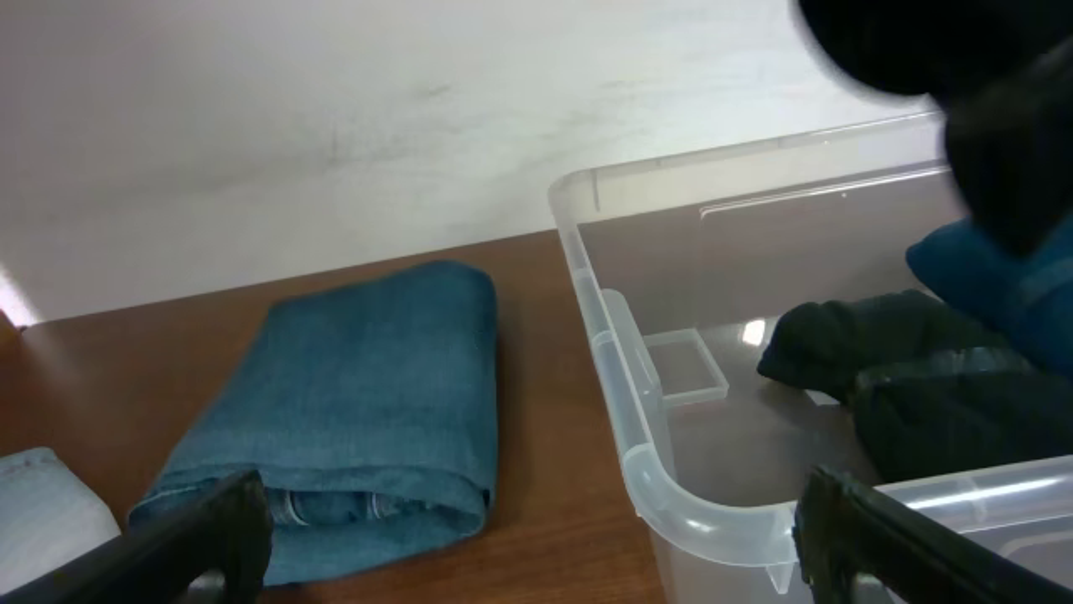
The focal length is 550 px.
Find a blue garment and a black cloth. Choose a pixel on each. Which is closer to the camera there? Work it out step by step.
Blue garment: at (352, 411), depth ~ 31.7 cm
Black cloth: at (956, 408), depth ~ 25.8 cm
Comparison: 25.8 < 31.7
Closer to the camera: black cloth
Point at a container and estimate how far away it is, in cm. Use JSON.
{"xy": [721, 235], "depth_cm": 37.4}
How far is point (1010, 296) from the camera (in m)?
0.30
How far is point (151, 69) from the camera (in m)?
0.52
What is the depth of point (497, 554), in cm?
27.8
